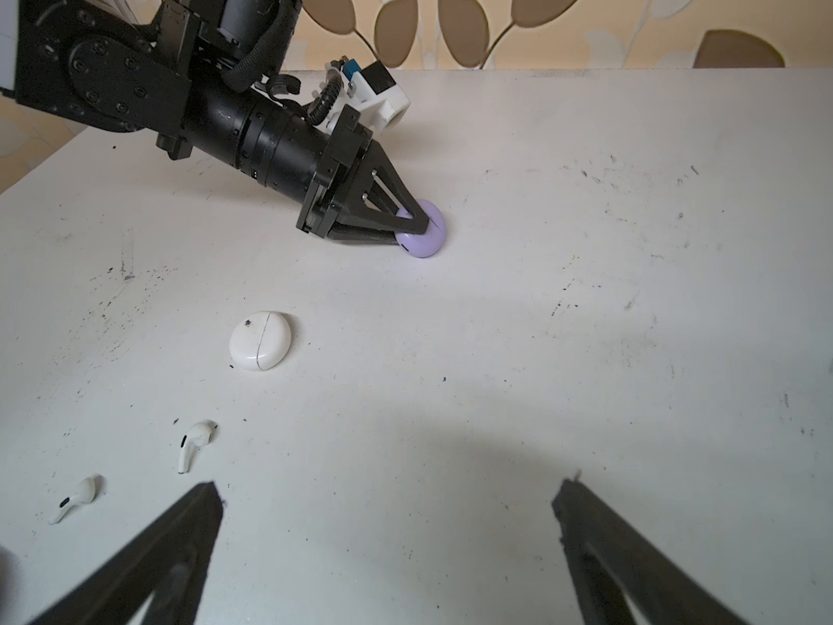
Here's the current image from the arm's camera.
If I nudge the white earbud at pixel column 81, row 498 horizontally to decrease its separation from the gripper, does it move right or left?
right
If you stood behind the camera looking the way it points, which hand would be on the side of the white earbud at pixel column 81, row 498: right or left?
left
